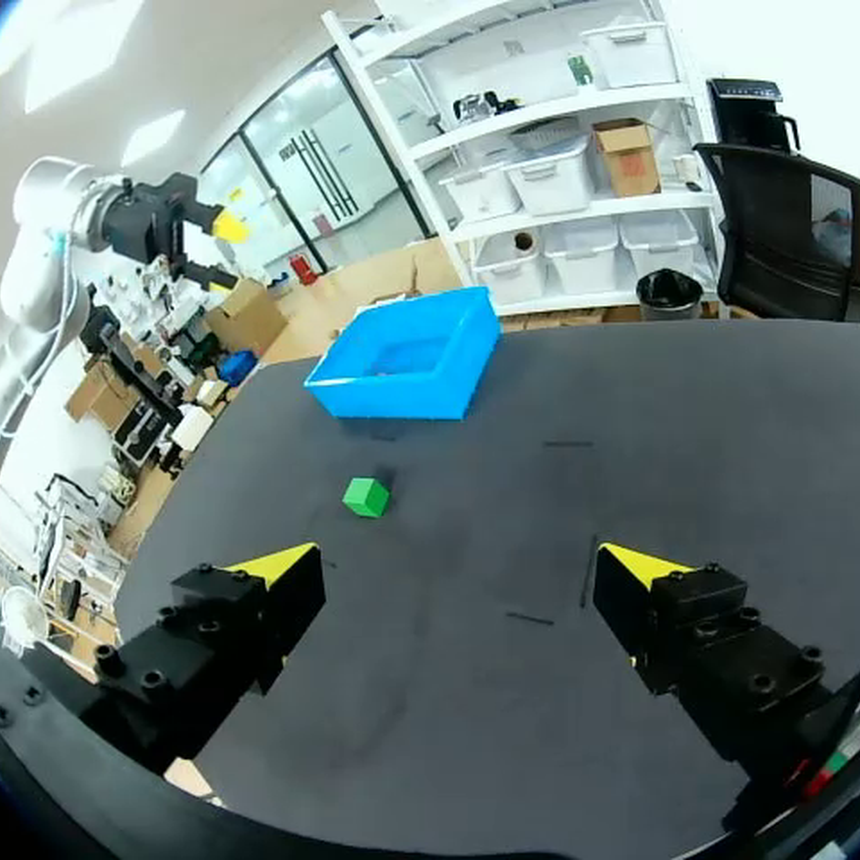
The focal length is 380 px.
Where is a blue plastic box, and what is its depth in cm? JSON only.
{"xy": [411, 357], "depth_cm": 54.7}
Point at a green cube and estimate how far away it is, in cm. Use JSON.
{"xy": [366, 497], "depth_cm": 35.3}
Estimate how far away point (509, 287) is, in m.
1.59
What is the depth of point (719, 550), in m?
0.22
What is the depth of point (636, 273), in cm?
132.3
